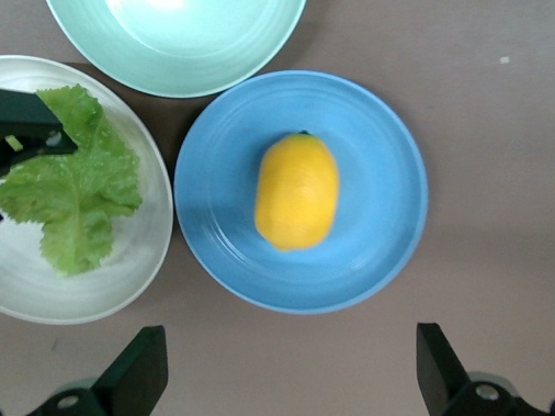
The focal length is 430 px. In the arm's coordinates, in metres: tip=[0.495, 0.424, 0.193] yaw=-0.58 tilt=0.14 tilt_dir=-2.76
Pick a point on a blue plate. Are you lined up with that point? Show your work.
Blue plate: at (387, 188)
Where the gripper would land: (317, 218)
Offset right in the image ~ 0.053 m
Offset up in the image ~ 0.008 m
Image right, in the arm's axes = (cos(yaw), sin(yaw)) = (cos(-0.58), sin(-0.58)) = (0.836, -0.548)
Image up, in the arm's axes = (-sin(yaw), cos(yaw)) = (0.548, 0.836)
Move = offset right * image right + offset up * image up = 0.053 * (0.836, -0.548) + 0.008 * (0.548, 0.836) = (0.049, -0.022) m
Target = tip + move = (0.495, 0.424) + (0.049, -0.022) = (0.544, 0.402) m
Distance to move = sqrt(0.049**2 + (-0.022)**2) = 0.054 m
Lined up (within 0.02 m)? 0.054 >= 0.02, so no
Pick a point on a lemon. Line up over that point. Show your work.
Lemon: at (295, 190)
Where the gripper would land: (317, 218)
Offset right in the image ~ -0.015 m
Offset up in the image ~ 0.020 m
Image right, in the arm's axes = (cos(yaw), sin(yaw)) = (cos(-0.58), sin(-0.58)) = (0.836, -0.548)
Image up, in the arm's axes = (-sin(yaw), cos(yaw)) = (0.548, 0.836)
Move = offset right * image right + offset up * image up = -0.015 * (0.836, -0.548) + 0.020 * (0.548, 0.836) = (-0.002, 0.025) m
Target = tip + move = (0.495, 0.424) + (-0.002, 0.025) = (0.493, 0.449) m
Distance to move = sqrt((-0.002)**2 + 0.025**2) = 0.025 m
Already lined up (within 0.02 m)? 0.025 >= 0.02, so no
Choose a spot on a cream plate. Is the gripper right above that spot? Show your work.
Cream plate: at (32, 291)
Where the gripper would land: (317, 218)
Offset right in the image ~ -0.253 m
Offset up in the image ~ -0.083 m
Image right, in the arm's axes = (cos(yaw), sin(yaw)) = (cos(-0.58), sin(-0.58)) = (0.836, -0.548)
Image up, in the arm's axes = (-sin(yaw), cos(yaw)) = (0.548, 0.836)
Move = offset right * image right + offset up * image up = -0.253 * (0.836, -0.548) + (-0.083) * (0.548, 0.836) = (-0.257, 0.069) m
Target = tip + move = (0.495, 0.424) + (-0.257, 0.069) = (0.238, 0.493) m
Distance to move = sqrt((-0.257)**2 + 0.069**2) = 0.266 m
Lined up (within 0.02 m)? 0.266 >= 0.02, so no
